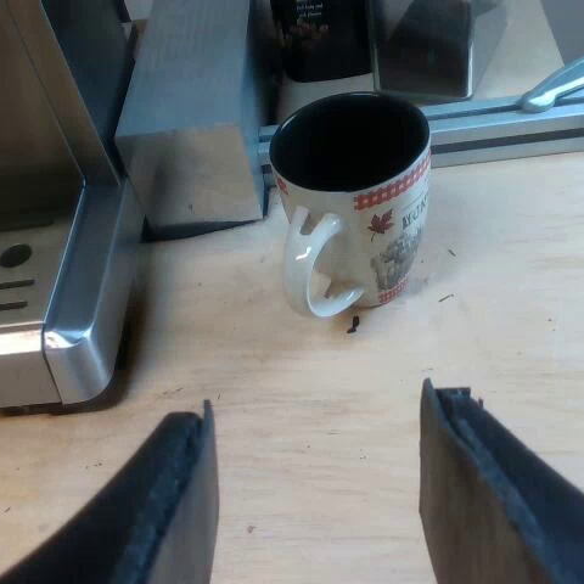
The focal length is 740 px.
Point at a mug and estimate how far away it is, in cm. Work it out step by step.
Location: (349, 155)
Endpoints: (344, 94), (366, 306)
Size in the image = sqrt((366 - 344)**2 + (306 - 94)**2) = 213 px
Real size ~ 11.9 cm
Distance from the camera = focal length * real size / size in the image = 740 * 11.9 / 213 = 41.3 cm
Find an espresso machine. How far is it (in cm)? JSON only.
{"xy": [22, 218], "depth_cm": 46.1}
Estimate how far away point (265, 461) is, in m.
0.384
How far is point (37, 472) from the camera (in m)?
0.404
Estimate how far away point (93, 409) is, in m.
0.427
